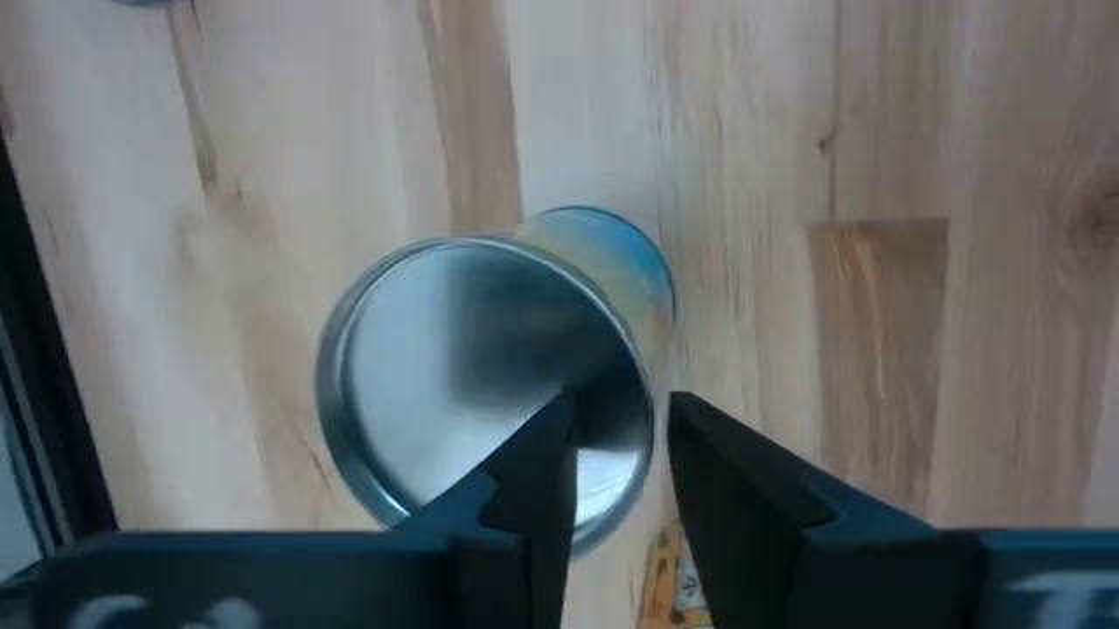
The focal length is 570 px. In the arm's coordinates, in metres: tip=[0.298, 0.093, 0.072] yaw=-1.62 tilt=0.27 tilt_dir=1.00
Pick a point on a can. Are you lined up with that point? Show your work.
Can: pixel (486, 320)
Spot straight below the gripper: (617, 419)
Error right in the image ≈ -0.024 m
Error up in the image ≈ 0.019 m
Image right, in the arm's axes = (cos(yaw), sin(yaw)) = (cos(-1.62), sin(-1.62)) = (-0.049, -0.999)
Image up, in the arm's axes = (-sin(yaw), cos(yaw)) = (0.999, -0.049)
Move = error right × image right + error up × image up = -0.024 × (-0.049, -0.999) + 0.019 × (0.999, -0.049) = (0.020, 0.023) m
New position = tip + move = (0.298, 0.093) + (0.020, 0.023) = (0.318, 0.116) m
Length of the move = √(0.020² + 0.023²) = 0.030 m
Lined up (within 0.02 m)? 0.030 ≥ 0.02, so no
